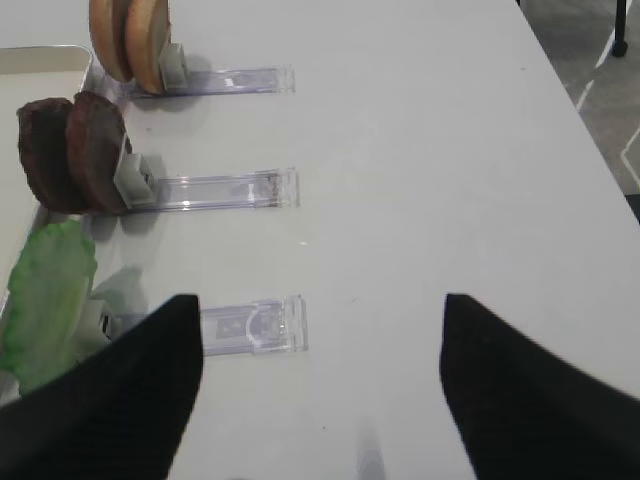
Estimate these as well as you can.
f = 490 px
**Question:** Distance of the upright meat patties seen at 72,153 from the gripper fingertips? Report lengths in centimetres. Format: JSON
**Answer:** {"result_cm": 27.4}

